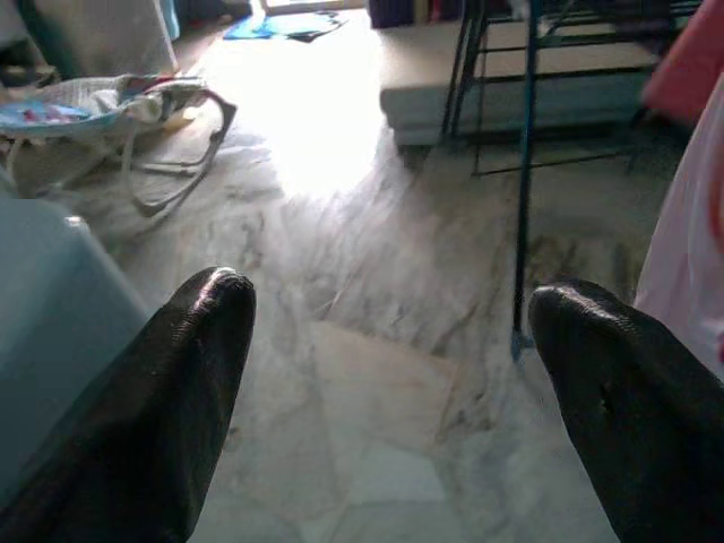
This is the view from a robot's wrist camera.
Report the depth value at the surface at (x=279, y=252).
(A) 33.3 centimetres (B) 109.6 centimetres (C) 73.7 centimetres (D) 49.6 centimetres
(B)

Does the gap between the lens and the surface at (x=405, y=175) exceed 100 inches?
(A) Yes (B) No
(B)

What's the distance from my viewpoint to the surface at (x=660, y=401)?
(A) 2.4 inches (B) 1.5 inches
(A)

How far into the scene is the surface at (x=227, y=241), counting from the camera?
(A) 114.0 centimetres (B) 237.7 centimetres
(A)

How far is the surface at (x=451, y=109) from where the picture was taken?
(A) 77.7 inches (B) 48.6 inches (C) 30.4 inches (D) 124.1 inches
(B)

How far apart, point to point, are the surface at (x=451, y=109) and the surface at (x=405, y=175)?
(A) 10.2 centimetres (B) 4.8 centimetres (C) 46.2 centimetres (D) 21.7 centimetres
(D)

